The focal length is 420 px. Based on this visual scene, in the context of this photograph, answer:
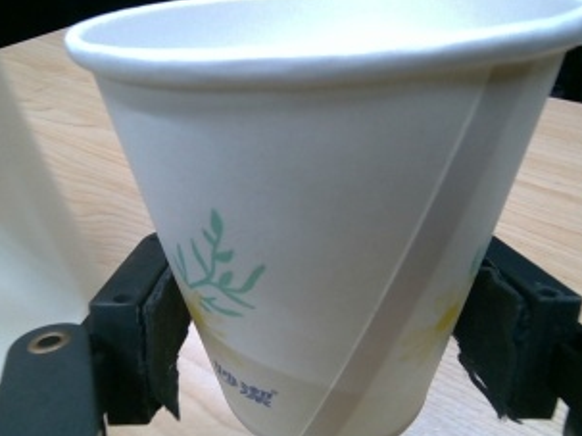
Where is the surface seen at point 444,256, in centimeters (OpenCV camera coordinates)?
(2.1, 0.5, 5.8)

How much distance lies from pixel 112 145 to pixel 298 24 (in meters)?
0.273

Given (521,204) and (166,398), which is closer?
(166,398)

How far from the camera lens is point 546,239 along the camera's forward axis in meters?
0.238

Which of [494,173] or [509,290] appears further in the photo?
[509,290]

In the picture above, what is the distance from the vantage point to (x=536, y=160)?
0.298 meters

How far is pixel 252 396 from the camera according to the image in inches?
3.04

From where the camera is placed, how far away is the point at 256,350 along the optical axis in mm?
68

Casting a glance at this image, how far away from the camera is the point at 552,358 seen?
0.071 metres

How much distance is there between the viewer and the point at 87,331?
2.63 inches

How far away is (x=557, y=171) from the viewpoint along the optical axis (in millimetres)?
287

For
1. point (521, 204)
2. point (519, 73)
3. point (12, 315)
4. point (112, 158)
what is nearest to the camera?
point (519, 73)

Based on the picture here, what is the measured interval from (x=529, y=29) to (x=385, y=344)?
0.152 ft

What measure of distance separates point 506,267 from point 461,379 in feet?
0.382

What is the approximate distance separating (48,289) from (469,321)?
6.97 inches

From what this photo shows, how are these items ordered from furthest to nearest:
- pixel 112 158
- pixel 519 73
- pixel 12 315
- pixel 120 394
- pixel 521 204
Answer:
pixel 112 158, pixel 521 204, pixel 12 315, pixel 120 394, pixel 519 73

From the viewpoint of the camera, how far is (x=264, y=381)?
7.2 centimetres

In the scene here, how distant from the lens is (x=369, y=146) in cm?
4.4

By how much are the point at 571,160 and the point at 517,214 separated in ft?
0.272

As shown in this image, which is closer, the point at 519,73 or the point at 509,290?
the point at 519,73

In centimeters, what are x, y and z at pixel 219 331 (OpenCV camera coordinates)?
(-1.2, 1.9, 6.9)

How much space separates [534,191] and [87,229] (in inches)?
11.10

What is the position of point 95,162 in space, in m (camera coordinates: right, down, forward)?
(-0.146, -0.041, 0.306)
